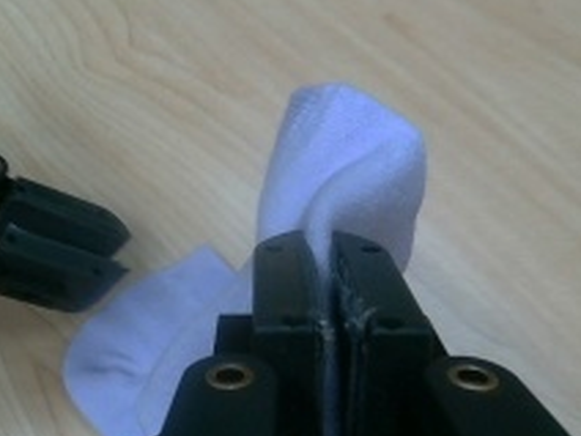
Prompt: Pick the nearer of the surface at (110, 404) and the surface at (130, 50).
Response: surface at (110, 404)

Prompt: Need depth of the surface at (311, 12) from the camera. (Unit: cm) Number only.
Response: 31.0

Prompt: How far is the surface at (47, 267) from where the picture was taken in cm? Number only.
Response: 17.0

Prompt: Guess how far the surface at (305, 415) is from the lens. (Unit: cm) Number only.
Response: 7.9

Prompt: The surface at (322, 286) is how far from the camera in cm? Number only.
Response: 9.9

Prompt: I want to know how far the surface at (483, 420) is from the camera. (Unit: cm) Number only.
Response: 6.3

